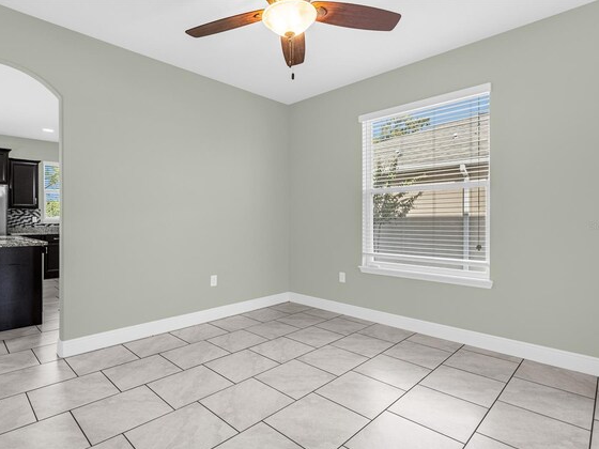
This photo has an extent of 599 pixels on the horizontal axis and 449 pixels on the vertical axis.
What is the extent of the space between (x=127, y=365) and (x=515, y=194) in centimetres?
343

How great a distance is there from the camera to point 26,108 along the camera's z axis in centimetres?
474

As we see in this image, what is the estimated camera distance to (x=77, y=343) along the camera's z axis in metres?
2.85

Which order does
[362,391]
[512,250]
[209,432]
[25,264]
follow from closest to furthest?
[209,432]
[362,391]
[512,250]
[25,264]

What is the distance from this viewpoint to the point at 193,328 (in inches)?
142

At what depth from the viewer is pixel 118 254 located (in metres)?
3.13

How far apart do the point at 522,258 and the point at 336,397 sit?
1.92 metres

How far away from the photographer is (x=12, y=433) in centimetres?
177

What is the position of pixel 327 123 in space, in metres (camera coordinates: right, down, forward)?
(0.35, -1.25, 4.33)

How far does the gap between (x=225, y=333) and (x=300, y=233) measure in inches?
68.2

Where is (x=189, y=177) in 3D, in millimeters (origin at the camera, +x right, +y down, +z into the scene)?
(-1186, -500, 3694)

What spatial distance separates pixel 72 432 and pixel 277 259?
3.09 meters

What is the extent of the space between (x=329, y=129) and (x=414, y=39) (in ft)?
4.78

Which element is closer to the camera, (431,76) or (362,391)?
(362,391)

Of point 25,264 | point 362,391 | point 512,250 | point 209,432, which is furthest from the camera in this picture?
point 25,264

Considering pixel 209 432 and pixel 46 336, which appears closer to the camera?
pixel 209 432

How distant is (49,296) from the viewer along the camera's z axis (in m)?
5.00

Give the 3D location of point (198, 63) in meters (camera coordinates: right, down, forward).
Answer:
(-1.03, -1.64, 3.50)

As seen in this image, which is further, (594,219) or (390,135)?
(390,135)

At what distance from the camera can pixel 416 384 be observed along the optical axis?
245cm

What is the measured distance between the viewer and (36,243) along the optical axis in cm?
361

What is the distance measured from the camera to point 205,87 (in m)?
3.83

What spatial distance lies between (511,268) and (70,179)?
12.4ft
